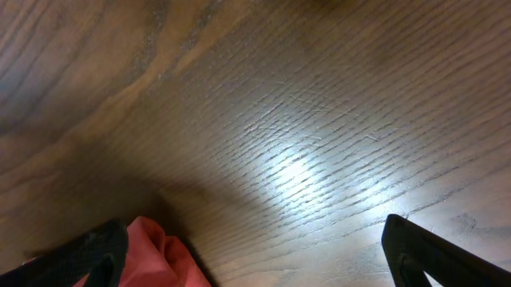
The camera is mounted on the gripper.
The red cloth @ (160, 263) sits 122 mm from the gripper's fingertips.
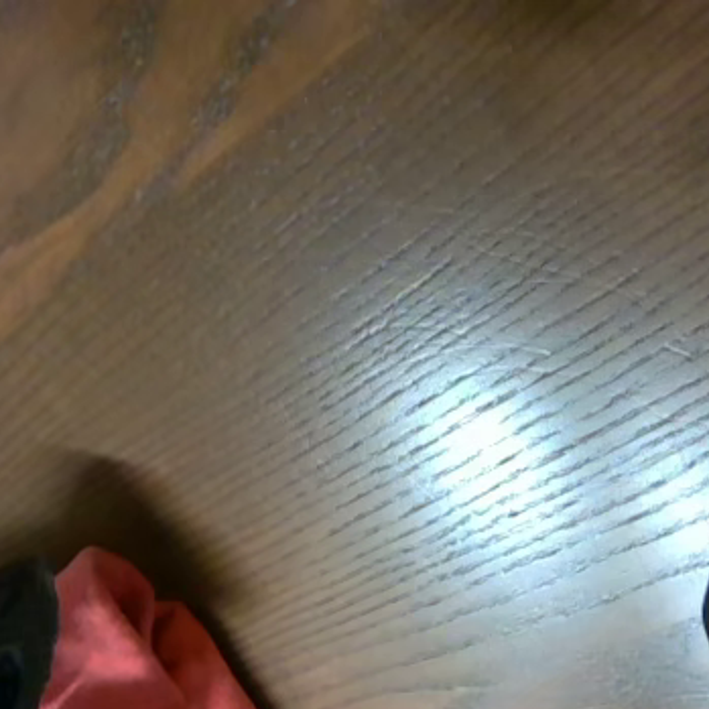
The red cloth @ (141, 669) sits 125 mm from the gripper's fingertips.
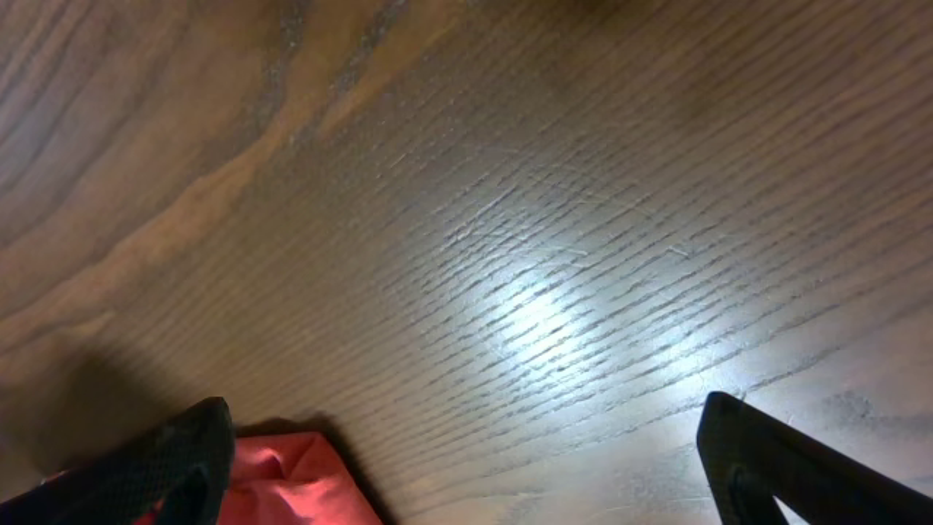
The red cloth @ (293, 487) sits 162 mm from the gripper's fingertips.
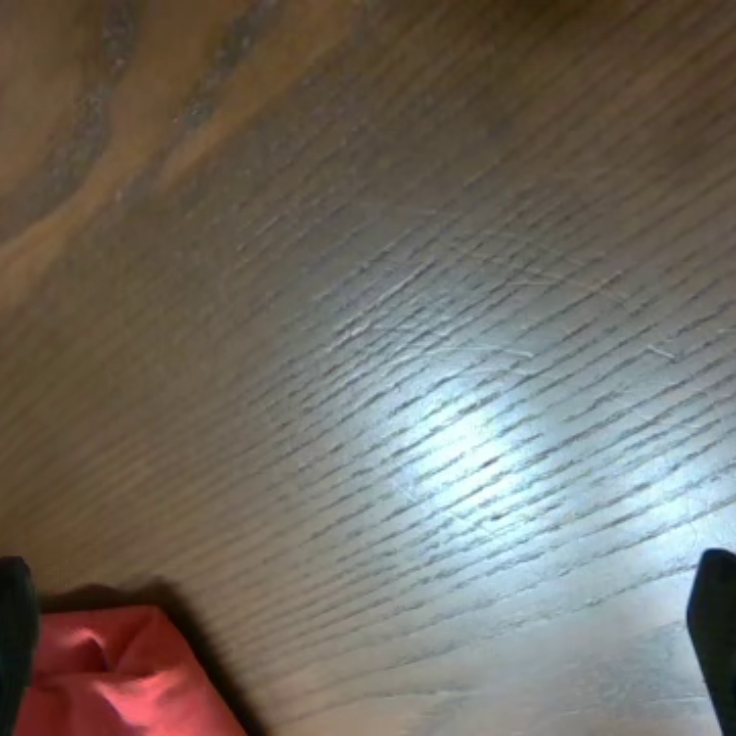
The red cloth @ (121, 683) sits 165 mm from the gripper's fingertips.
